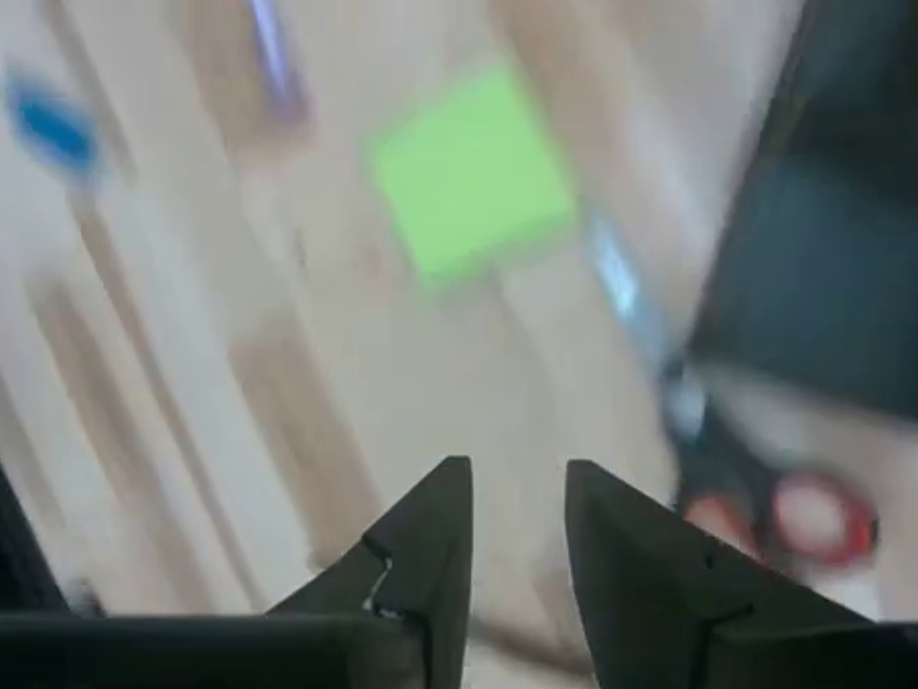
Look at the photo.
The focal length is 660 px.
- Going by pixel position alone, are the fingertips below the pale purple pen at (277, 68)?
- Yes.
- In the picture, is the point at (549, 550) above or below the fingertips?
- In the picture, the point at (549, 550) is below the fingertips.
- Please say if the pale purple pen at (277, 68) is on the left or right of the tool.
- Looks like left.
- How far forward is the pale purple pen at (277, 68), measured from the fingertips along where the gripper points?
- Still 9.0 in.
